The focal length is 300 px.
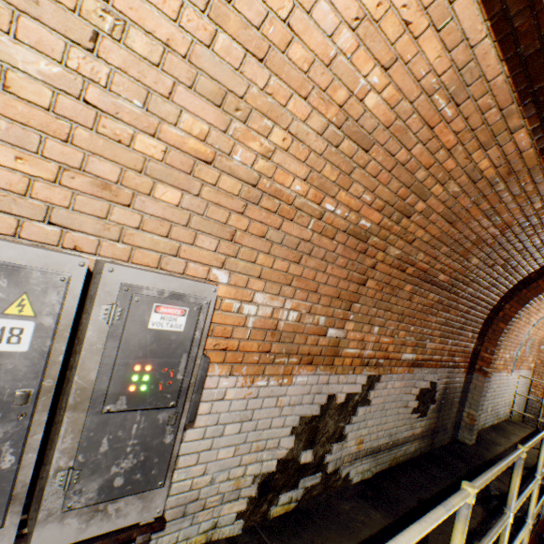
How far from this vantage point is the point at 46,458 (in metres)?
1.43

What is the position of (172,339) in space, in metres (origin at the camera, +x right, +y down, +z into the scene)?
(-0.51, 0.35, 1.55)

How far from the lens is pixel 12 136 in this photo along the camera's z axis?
124cm

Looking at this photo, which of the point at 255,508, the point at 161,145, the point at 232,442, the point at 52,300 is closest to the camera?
the point at 52,300

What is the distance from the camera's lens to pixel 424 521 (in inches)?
45.6

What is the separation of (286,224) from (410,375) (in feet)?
10.2

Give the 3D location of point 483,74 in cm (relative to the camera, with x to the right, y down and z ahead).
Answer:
(128, -119, 180)

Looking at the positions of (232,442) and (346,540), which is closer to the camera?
(232,442)

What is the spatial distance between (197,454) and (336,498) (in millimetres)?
1895

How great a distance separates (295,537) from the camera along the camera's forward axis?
8.10ft

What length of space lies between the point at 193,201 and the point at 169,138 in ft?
1.13

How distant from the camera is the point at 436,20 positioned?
4.98ft

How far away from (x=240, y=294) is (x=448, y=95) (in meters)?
1.86

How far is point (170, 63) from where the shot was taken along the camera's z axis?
1350 millimetres

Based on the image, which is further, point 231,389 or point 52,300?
point 231,389

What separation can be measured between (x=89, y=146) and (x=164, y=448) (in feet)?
5.09

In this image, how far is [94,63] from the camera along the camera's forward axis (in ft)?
4.10

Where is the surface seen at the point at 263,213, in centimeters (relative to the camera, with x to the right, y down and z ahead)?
(-5, -39, 199)

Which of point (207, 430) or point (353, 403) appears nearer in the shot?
point (207, 430)

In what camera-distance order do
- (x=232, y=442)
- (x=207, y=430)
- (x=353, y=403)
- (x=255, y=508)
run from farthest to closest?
(x=353, y=403)
(x=255, y=508)
(x=232, y=442)
(x=207, y=430)

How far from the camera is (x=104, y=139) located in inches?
54.8

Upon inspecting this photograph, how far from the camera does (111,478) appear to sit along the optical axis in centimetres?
145

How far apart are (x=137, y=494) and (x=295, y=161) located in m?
2.07
